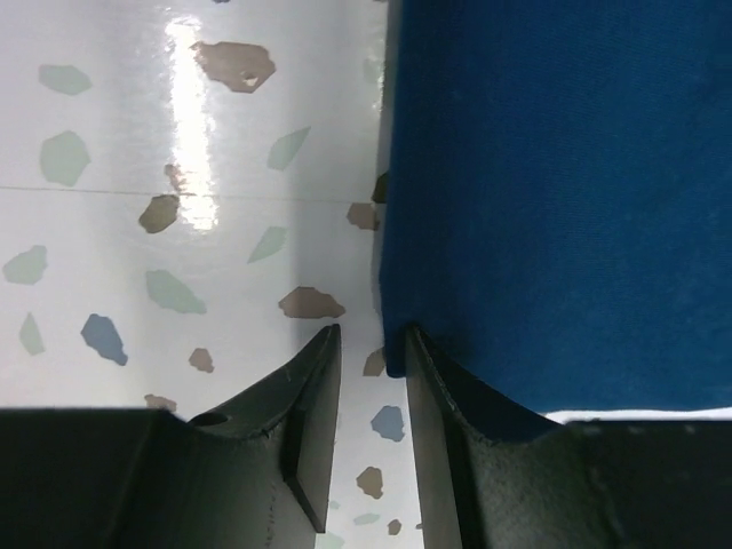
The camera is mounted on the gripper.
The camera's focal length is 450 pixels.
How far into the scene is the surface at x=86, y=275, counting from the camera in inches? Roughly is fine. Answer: Roughly 5 inches.
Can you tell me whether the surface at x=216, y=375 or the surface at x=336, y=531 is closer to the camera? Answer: The surface at x=216, y=375.
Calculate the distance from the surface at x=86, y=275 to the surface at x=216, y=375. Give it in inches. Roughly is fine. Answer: Roughly 2 inches.
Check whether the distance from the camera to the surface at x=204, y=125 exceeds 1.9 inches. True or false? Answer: True.
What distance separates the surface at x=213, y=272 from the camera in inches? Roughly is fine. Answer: Roughly 5 inches.
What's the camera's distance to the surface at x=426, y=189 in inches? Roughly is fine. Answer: Roughly 5 inches.
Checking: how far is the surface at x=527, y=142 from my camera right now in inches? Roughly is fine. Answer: Roughly 5 inches.
